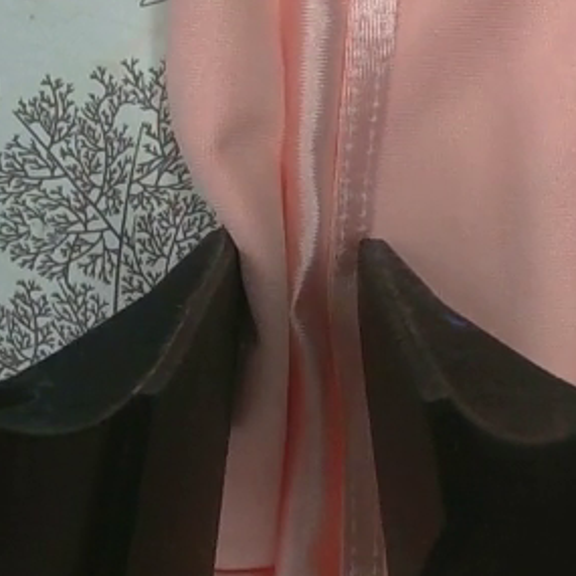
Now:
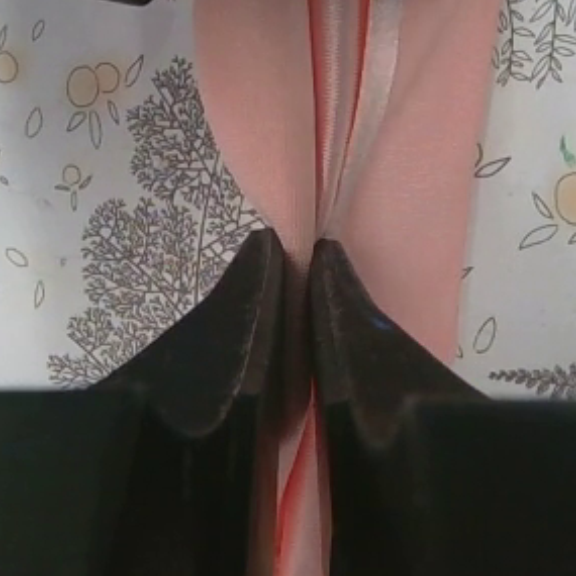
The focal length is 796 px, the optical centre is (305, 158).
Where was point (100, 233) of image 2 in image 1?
out of view
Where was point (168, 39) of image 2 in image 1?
[32, 53]
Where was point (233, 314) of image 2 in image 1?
on the gripper
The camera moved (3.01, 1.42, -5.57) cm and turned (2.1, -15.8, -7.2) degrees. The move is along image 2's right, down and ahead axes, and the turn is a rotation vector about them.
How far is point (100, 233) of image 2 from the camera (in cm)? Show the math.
Match in image 1: out of view, so can't triangulate
Depth by eye ≈ 21.8 cm
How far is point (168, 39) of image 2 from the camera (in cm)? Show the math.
Match in image 1: (32, 53)
Lens distortion: small
With the camera's turn undone = (32, 53) rotated by (-2.1, 15.8, 7.2) degrees = (274, 69)
Disparity in x = 274 - 168 = 106 px
Pixels from centre = 274 - 305 = -31 px
Depth = (focal length × move right - pixels from centre × move ahead) / disparity = (796 × 3.01 - (-31) × (-5.57)) / 106 = (2395.96 - 172.67) / 106 = 2223.29 / 106 = 21.0 cm
